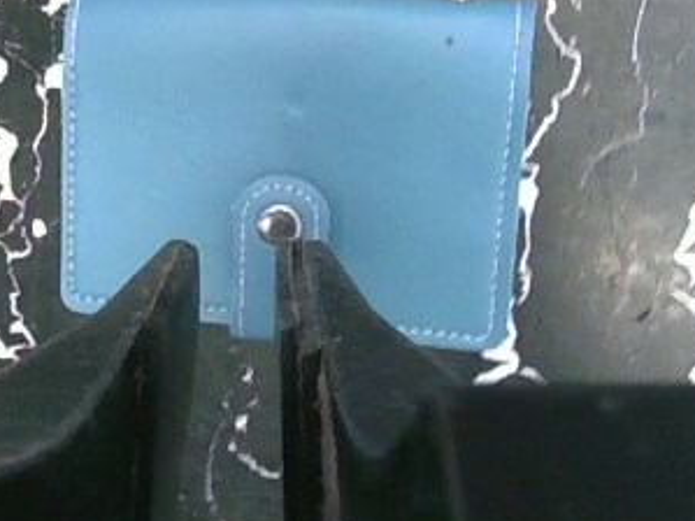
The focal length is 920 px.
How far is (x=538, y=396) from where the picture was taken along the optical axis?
0.123 ft

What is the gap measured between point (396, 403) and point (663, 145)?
147 millimetres

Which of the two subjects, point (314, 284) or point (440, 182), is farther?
point (440, 182)

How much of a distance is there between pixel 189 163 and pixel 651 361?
117 mm

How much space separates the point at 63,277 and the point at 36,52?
0.188 ft

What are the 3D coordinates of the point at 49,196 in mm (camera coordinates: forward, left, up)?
(232, 77, 16)

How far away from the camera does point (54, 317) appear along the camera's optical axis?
0.793 ft

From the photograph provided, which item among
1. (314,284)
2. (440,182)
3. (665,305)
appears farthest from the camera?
(665,305)

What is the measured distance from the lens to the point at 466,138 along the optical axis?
7.60 inches

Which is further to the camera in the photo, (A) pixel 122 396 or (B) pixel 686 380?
(B) pixel 686 380

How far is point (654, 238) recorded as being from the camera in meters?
0.214

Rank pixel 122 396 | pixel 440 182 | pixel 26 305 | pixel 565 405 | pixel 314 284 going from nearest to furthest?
pixel 565 405 → pixel 122 396 → pixel 314 284 → pixel 440 182 → pixel 26 305

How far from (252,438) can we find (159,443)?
136 millimetres

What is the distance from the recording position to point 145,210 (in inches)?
8.16

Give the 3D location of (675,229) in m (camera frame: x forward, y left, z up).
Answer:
(0.213, -0.074, 0.008)

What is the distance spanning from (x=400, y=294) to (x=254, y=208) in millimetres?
37

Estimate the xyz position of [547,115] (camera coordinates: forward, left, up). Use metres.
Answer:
(0.209, -0.045, 0.033)

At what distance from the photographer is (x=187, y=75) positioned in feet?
0.651

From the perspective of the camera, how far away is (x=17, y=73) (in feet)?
0.732

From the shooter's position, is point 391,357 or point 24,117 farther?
point 24,117

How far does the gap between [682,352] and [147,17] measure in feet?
0.476

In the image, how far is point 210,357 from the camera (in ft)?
0.783

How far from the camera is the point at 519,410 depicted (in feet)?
0.129
